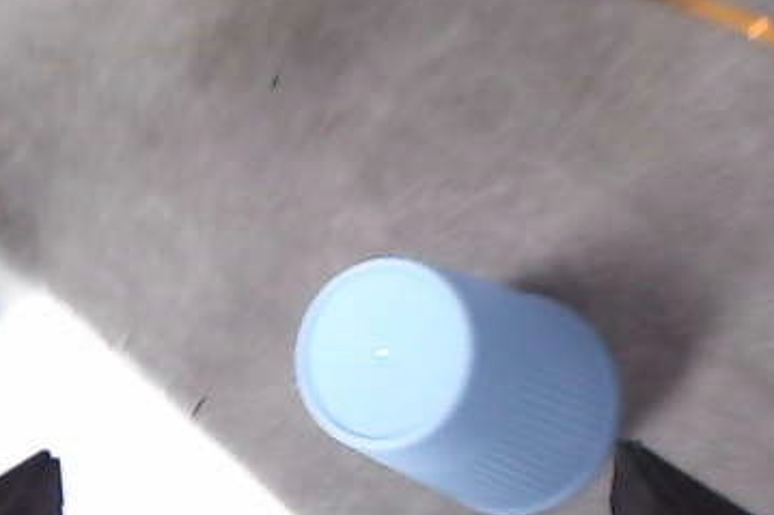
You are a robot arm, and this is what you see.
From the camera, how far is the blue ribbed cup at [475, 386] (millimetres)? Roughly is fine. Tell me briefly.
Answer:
Close to 267 millimeters.
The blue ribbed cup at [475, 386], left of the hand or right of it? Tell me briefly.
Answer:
Right, judging by the image.
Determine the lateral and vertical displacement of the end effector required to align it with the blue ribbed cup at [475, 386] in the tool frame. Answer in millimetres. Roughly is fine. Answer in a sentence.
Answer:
Shift 38 millimeters to the right and 61 millimeters down.
